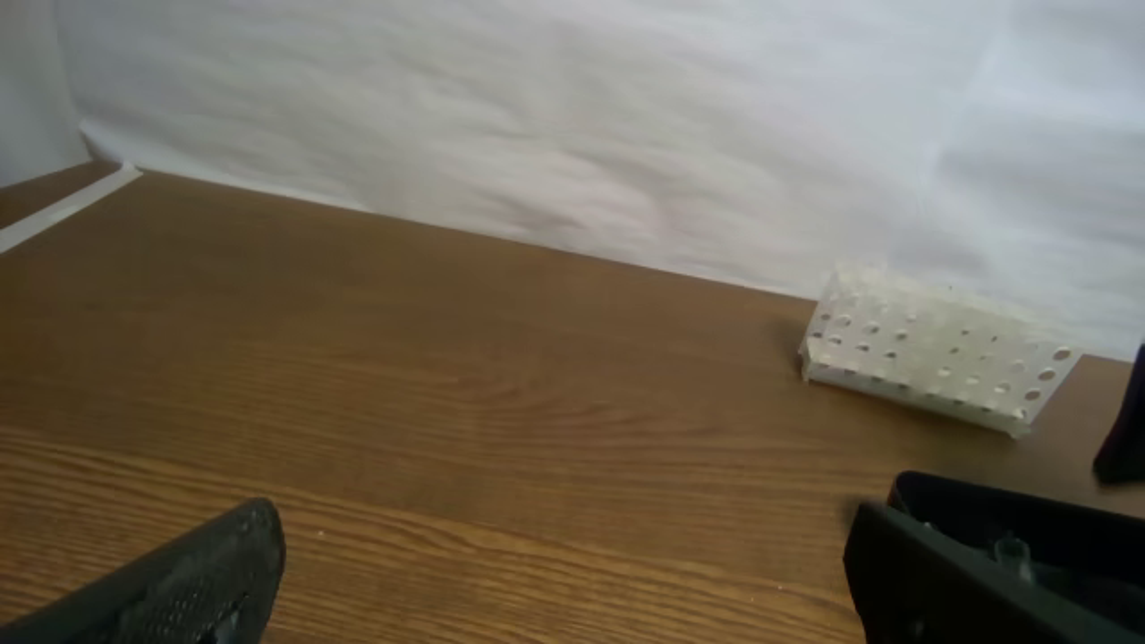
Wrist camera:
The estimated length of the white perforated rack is nineteen centimetres.
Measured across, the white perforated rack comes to ten centimetres.
